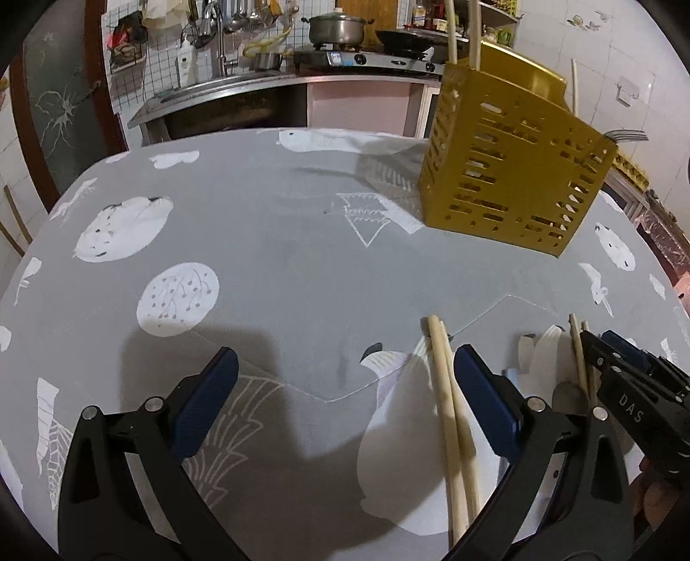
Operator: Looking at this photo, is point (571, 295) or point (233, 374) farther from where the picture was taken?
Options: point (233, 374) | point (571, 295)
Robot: point (571, 295)
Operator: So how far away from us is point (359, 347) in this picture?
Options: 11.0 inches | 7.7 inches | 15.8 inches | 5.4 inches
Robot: 5.4 inches
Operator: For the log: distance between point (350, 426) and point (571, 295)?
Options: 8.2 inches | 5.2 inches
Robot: 8.2 inches
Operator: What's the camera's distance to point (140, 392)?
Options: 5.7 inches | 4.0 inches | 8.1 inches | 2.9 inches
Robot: 4.0 inches
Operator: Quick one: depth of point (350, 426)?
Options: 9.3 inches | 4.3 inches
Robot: 4.3 inches
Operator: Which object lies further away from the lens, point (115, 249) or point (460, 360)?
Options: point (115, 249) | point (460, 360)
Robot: point (115, 249)
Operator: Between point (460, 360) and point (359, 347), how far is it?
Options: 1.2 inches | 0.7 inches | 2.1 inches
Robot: 2.1 inches
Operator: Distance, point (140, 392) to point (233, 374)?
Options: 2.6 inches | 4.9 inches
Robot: 2.6 inches
